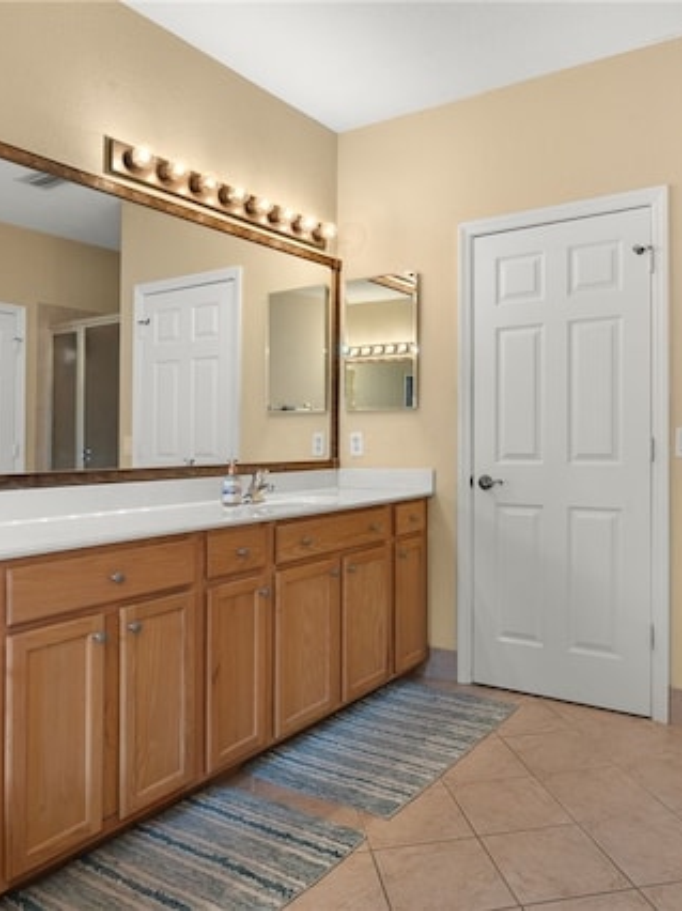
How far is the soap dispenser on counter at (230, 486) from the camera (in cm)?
270.4
